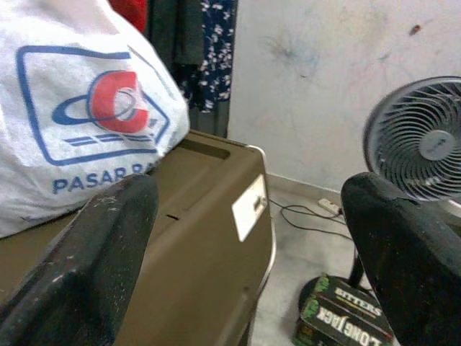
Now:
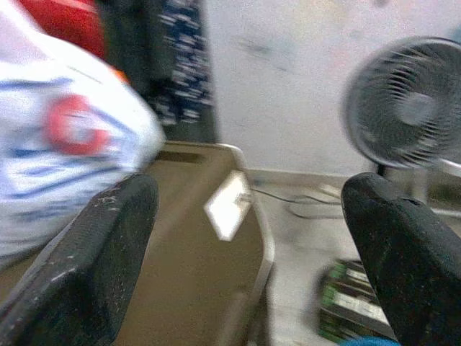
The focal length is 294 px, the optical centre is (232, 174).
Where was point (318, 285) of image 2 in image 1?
[300, 295]
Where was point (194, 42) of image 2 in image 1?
[222, 32]
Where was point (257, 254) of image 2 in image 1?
[264, 259]
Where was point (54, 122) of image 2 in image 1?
[102, 95]
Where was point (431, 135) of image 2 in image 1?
[447, 172]
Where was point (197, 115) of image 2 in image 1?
[212, 106]
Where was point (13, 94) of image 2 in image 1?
[70, 60]
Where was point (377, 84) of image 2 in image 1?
[402, 113]
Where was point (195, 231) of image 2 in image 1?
[216, 228]
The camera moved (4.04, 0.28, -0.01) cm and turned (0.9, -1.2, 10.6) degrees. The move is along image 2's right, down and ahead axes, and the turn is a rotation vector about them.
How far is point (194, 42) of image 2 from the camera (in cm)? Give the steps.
Same point in image 1: (222, 32)
Lens distortion: small
Corrected for the turn = (222, 32) rotated by (-0.9, 1.2, -10.6) degrees = (203, 41)
Disparity in x = 203 − 194 = 9 px, too small to triangulate
Depth by eye ≈ 109.3 cm
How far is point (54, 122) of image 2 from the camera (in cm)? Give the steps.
Same point in image 1: (102, 95)
Lens distortion: small
Corrected for the turn = (102, 95) rotated by (-0.9, 1.2, -10.6) degrees = (98, 125)
Disparity in x = 98 − 54 = 44 px
Pixels from centre = 98 − 232 = -134 px
Depth = (focal length × move right − pixels from centre × move ahead) / disparity = (294 × 4.04 − (-134) × (-0.01)) / 44 = (1187.76 − 1.34) / 44 = 1186.42 / 44 = 27.0 cm
